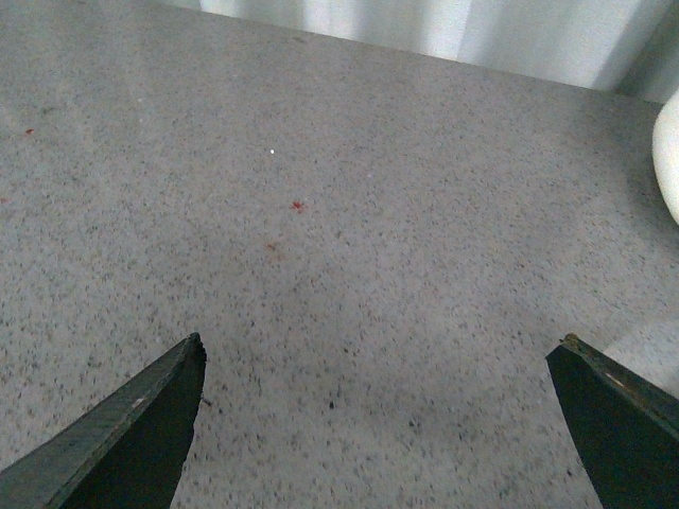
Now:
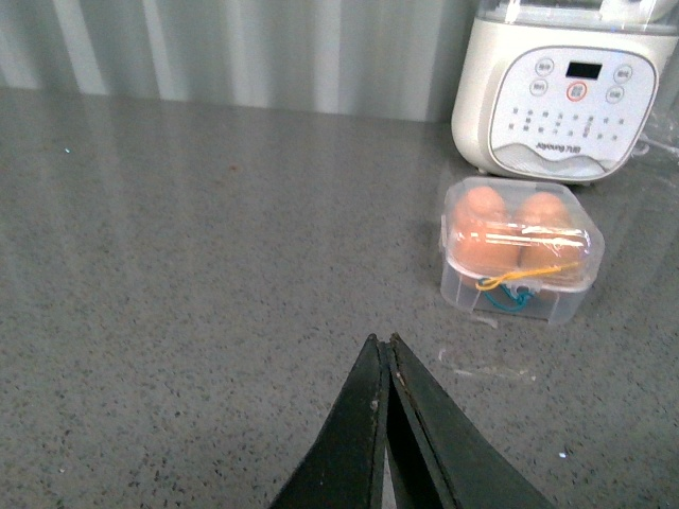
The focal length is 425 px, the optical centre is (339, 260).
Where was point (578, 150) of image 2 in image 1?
out of view
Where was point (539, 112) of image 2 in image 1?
out of view
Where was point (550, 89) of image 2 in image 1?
out of view
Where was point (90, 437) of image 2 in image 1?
out of view
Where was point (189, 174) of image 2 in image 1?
[231, 216]
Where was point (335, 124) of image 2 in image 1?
[454, 90]
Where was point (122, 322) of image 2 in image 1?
out of view
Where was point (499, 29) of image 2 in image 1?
out of view
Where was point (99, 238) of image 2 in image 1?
[76, 400]
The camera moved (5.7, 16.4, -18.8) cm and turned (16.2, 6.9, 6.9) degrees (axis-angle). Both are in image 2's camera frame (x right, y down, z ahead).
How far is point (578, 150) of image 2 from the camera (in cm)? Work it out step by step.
In image 1: out of view, so can't triangulate
Depth ≈ 45.4 cm
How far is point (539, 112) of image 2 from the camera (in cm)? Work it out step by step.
In image 1: out of view, so can't triangulate
Depth ≈ 44.2 cm
